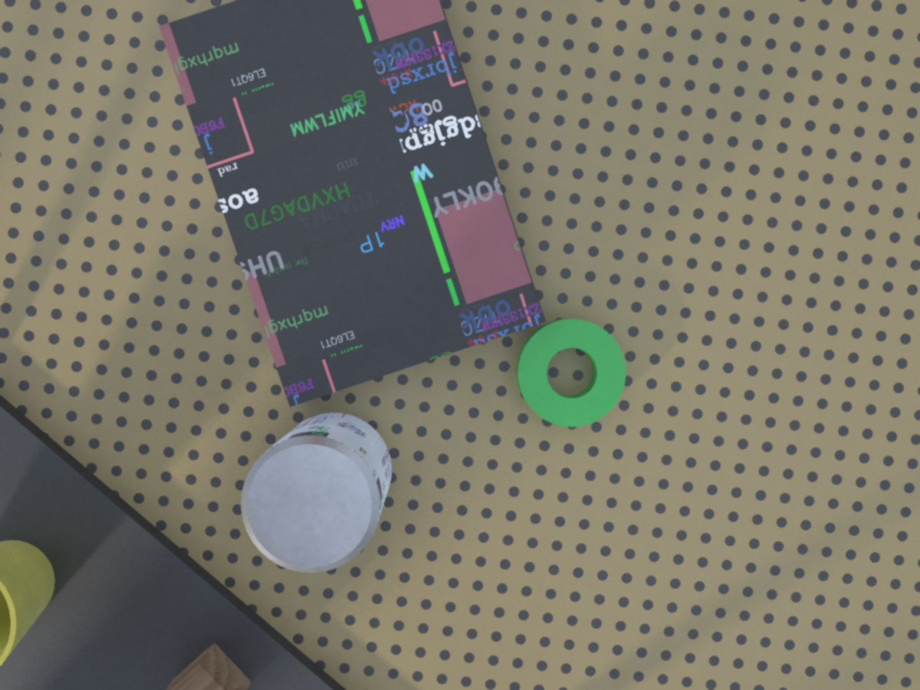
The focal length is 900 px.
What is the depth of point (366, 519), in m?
0.480
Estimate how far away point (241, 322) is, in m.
0.584
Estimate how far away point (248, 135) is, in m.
0.545
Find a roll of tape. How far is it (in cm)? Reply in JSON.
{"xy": [600, 382], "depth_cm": 56.9}
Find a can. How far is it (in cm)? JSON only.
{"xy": [317, 493], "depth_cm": 47.9}
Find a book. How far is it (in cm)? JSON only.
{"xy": [353, 184], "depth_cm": 54.8}
